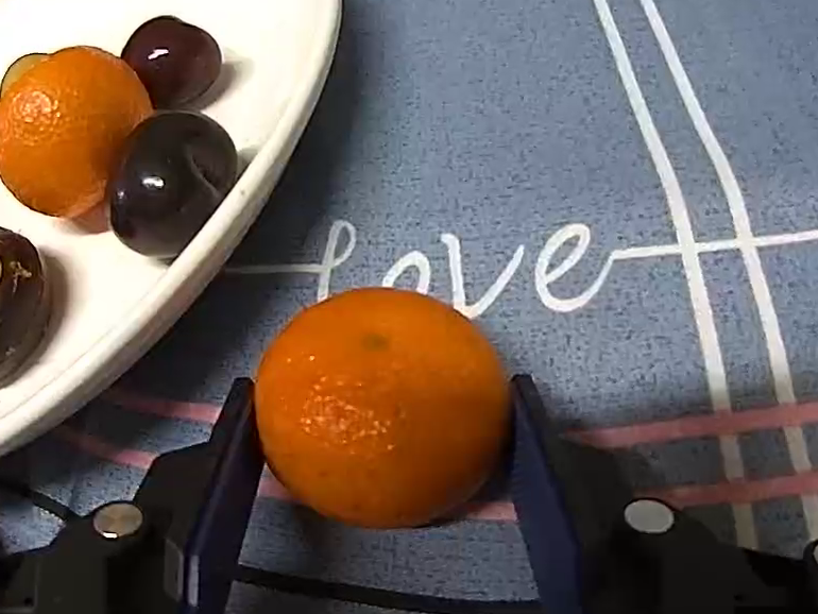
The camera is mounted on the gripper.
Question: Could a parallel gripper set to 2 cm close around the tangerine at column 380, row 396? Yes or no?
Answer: no

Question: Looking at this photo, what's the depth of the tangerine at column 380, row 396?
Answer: approx. 9.9 cm

